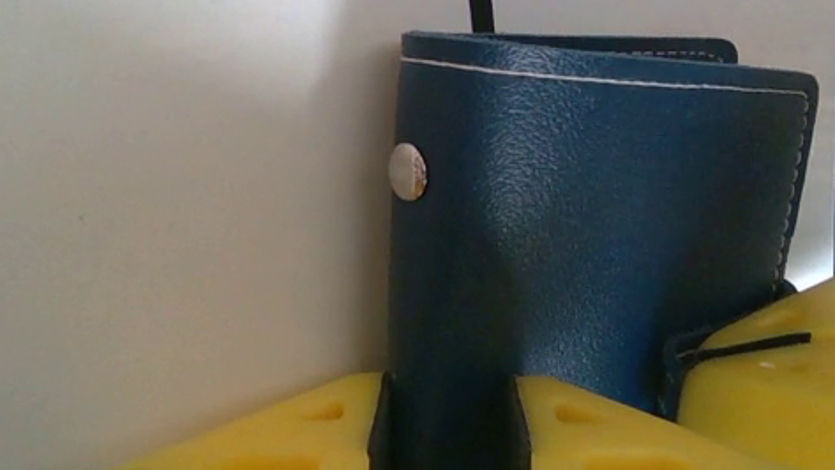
gripper aim correction toward the navy-blue folding wallet at x=604, y=221: 0.8 inches right, 0.9 inches up.
the metal snap at x=406, y=170 camera depth: 3.2 inches.
the metal snap at x=406, y=170 side-to-side offset relative to the gripper: 0.2 inches left.
the navy-blue folding wallet at x=604, y=221 approach depth from the gripper tips: 0.3 inches.
